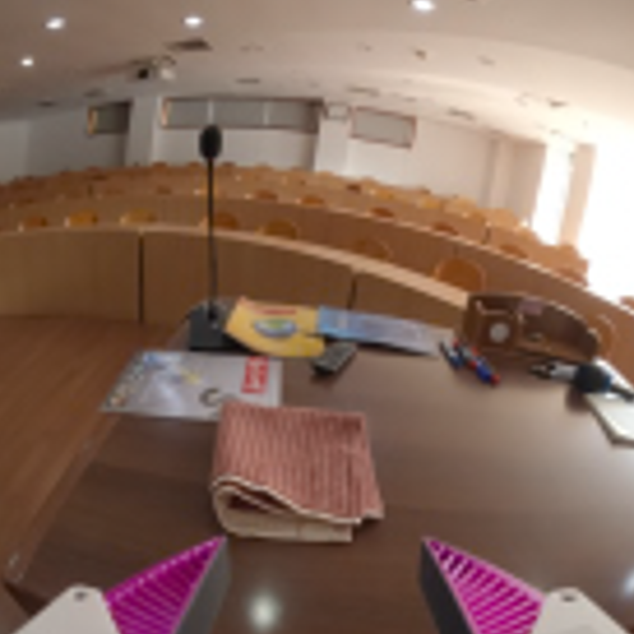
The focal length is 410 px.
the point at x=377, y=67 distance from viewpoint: 12.1 feet
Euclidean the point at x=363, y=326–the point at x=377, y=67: 12.8 feet
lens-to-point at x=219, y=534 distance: 1.2 feet
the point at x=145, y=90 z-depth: 19.6 feet
